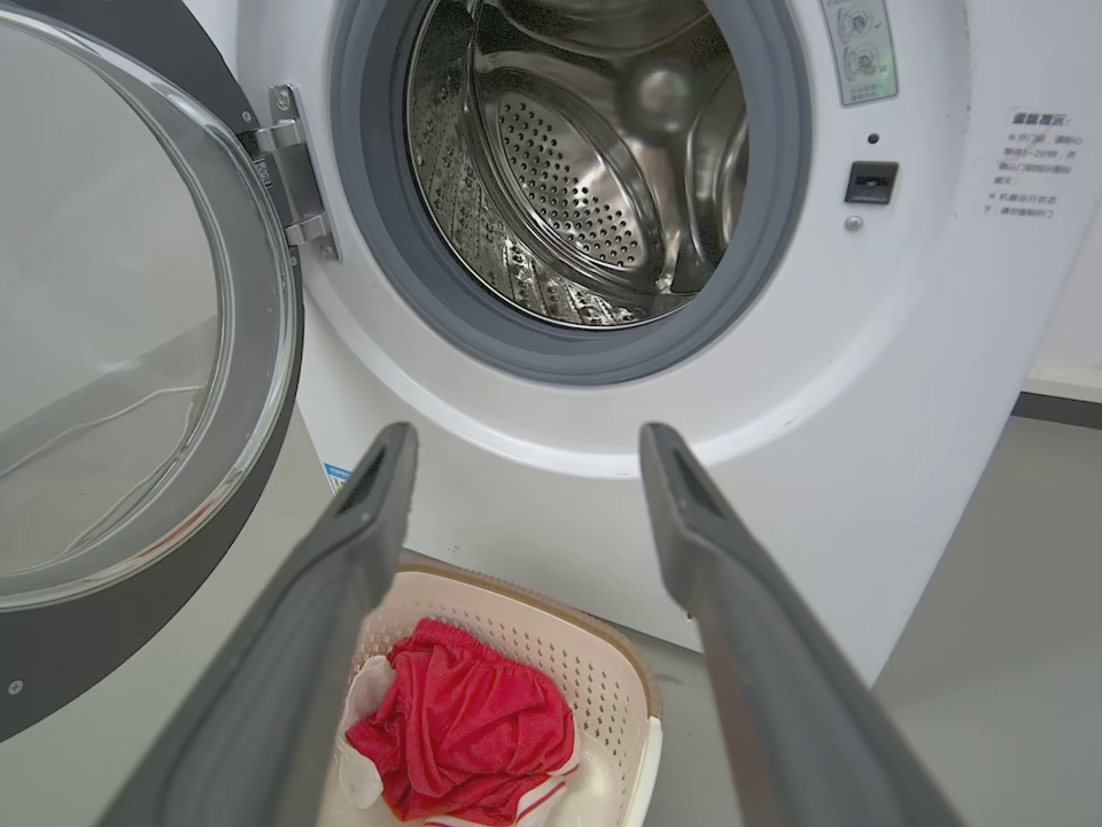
For the warning sticker near [1044, 141], the width is 32 millimeters.
Between the warning sticker near [1044, 141] and the white washing machine near [707, 216], the lens is nearest to the warning sticker.
The warning sticker near [1044, 141] lies at a distance from the white washing machine near [707, 216] of about 495 millimeters.
At its longest, the warning sticker near [1044, 141] measures roughly 47 millimeters.
